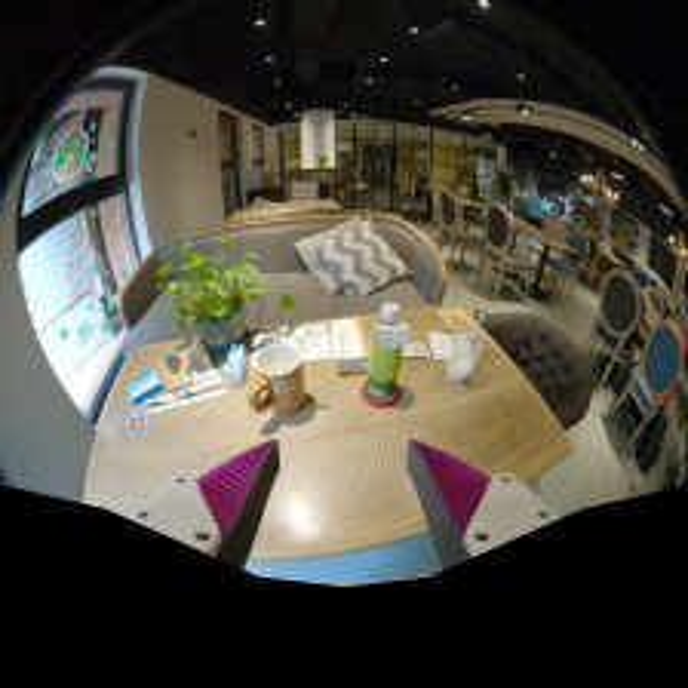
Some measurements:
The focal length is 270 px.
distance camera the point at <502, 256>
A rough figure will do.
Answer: 7 feet.
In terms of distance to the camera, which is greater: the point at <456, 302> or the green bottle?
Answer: The point at <456, 302>.
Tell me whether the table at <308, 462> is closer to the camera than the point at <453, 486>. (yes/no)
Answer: No.
